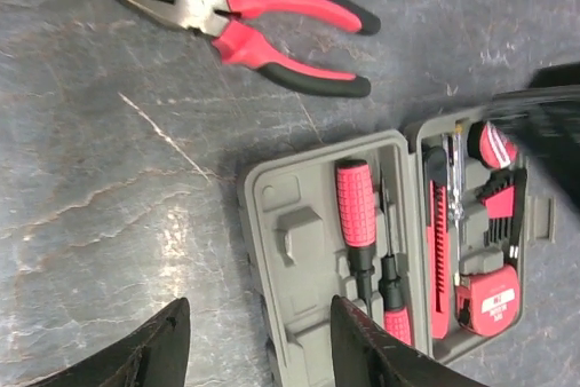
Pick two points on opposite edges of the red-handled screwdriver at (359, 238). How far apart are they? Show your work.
Physical size ≈ 2.0 cm
Opposite edges: (345, 240), (375, 236)
Size in pixels = sqrt((375 - 345)^2 + (240 - 236)^2) = 30 px
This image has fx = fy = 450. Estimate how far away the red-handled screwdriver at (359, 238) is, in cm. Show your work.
Depth = focal length * physical size / size in pixels = 450 * 2.0 / 30 = 30.0 cm
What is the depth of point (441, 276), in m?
0.35
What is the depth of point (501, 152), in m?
0.35
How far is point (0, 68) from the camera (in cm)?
20.4
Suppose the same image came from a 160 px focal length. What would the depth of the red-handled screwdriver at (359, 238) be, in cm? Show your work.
Depth = focal length * physical size / size in pixels = 160 * 2.0 / 30 = 10.7 cm
